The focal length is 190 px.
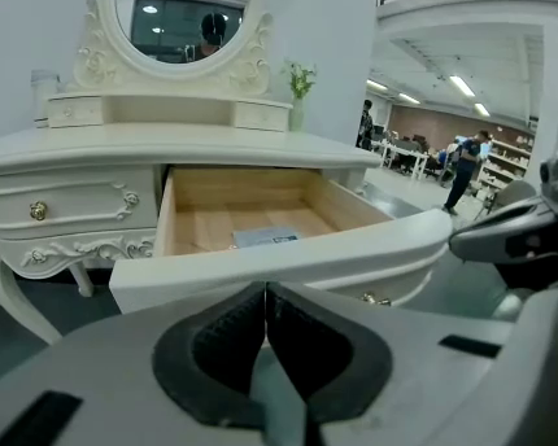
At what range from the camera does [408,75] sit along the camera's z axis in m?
3.18

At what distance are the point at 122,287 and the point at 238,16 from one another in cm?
81.4

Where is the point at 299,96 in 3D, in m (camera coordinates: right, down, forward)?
(0.080, -0.446, 0.598)

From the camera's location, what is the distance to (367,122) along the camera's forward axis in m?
3.09

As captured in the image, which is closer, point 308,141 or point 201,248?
point 201,248

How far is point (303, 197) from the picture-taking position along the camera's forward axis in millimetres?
470

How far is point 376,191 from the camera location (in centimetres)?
284.5

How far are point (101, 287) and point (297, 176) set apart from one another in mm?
1011

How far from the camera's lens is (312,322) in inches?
3.11

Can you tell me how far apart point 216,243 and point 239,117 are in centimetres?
40.6

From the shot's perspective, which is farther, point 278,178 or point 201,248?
point 278,178

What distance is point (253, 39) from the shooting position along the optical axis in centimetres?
46.2

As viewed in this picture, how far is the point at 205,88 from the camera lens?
0.50 m

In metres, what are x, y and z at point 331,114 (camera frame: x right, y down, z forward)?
(0.251, -0.485, 0.787)

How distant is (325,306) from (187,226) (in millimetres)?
280

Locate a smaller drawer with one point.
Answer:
(57,205)

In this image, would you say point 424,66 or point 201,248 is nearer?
point 201,248

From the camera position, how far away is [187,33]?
39.6 cm
